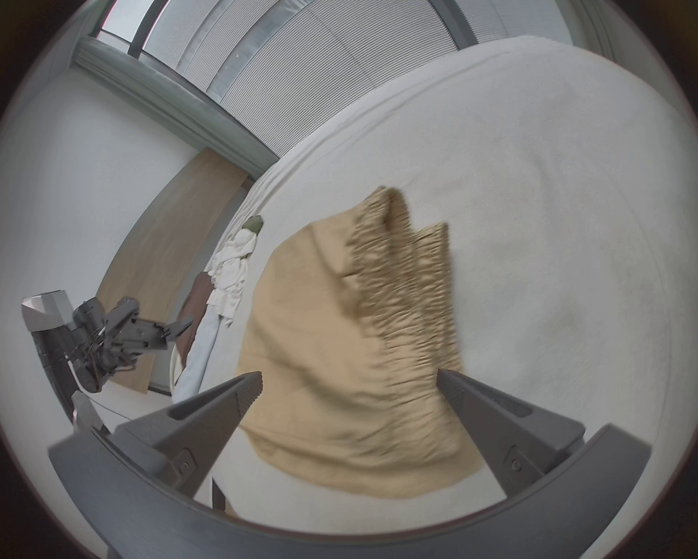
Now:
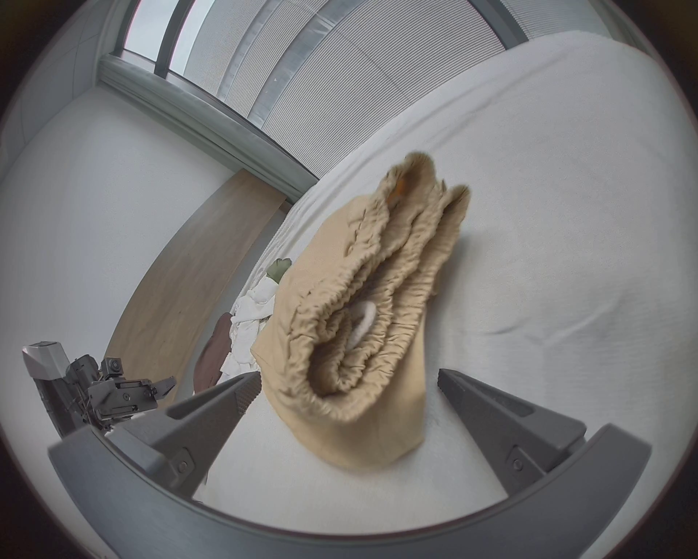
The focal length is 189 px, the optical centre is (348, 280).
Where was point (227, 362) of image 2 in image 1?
[213, 295]
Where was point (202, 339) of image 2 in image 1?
[175, 307]
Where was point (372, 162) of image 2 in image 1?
[324, 144]
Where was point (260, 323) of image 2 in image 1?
[241, 259]
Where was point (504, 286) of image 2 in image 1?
[370, 190]
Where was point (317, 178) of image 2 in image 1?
[278, 157]
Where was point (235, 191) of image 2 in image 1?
[200, 169]
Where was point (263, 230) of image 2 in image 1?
[226, 205]
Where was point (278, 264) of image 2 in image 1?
[251, 219]
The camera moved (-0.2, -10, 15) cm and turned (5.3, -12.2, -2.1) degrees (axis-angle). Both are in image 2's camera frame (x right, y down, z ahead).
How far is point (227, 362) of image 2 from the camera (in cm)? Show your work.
Match in image 1: (213, 295)
Lens distortion: too large to triangulate
Estimated depth ≈ 34.2 cm
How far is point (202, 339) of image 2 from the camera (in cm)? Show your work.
Match in image 1: (175, 307)
Lens distortion: too large to triangulate
Estimated depth ≈ 73.9 cm
